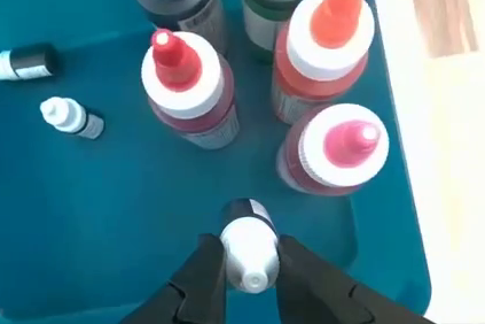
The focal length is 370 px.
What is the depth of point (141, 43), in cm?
22.9
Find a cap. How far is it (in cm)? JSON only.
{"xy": [335, 17], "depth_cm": 10.8}
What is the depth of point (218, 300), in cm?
7.3
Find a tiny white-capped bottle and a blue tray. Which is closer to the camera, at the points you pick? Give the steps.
Tiny white-capped bottle: at (65, 115), depth ~ 19.0 cm
Blue tray: at (30, 224), depth ~ 24.0 cm
Compare the depths: 19.0 < 24.0
Closer to the camera: tiny white-capped bottle
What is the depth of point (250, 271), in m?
0.095
